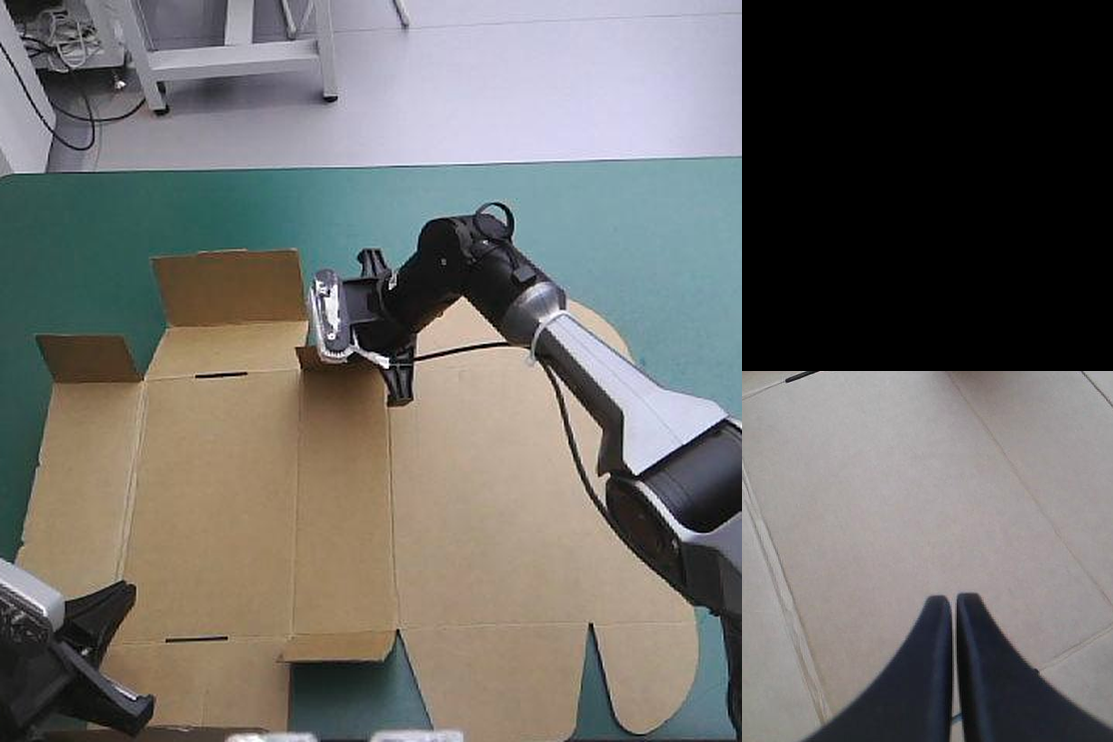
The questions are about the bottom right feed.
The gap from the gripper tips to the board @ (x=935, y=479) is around 0.23 m.
